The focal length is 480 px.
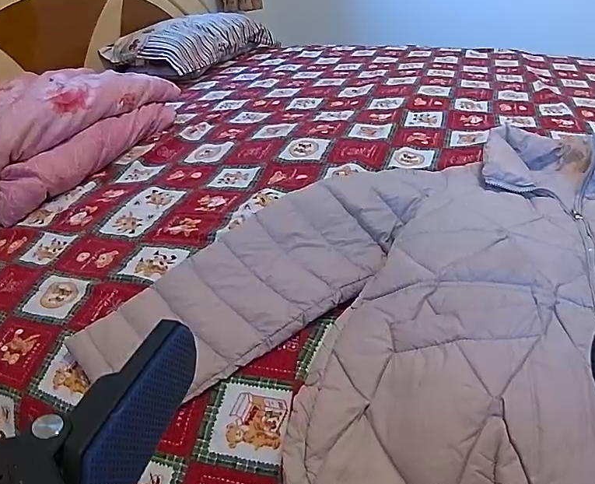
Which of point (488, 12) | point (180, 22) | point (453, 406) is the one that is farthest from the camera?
point (488, 12)

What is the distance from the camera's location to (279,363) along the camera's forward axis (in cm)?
43.4

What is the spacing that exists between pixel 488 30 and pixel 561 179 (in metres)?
1.88

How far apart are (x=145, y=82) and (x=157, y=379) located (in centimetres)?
99.8

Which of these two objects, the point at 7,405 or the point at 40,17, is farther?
the point at 40,17

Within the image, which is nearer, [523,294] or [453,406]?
[453,406]

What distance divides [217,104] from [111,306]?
74.6cm

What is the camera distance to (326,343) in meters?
0.42

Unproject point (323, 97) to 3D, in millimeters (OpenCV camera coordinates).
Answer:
(57, -338, 1095)

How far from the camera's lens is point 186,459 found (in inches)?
14.20

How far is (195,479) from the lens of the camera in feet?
1.14

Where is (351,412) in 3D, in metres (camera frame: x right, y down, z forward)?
(0.036, 0.127, 0.340)

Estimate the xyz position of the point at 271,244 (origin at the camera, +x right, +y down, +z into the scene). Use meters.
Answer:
(-0.030, 0.003, 0.539)

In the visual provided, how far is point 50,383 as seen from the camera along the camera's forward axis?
0.42 m

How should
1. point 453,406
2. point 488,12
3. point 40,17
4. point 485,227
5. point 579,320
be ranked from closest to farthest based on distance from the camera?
1. point 453,406
2. point 579,320
3. point 485,227
4. point 40,17
5. point 488,12

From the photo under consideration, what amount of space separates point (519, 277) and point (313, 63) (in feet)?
3.97

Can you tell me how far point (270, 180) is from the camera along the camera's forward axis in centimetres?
76.4

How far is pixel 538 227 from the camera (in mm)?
478

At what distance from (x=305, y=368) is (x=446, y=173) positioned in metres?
0.38

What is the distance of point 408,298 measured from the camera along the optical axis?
412mm

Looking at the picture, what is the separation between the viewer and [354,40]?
2.38 m

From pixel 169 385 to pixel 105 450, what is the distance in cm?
3.0

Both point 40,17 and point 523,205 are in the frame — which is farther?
point 40,17
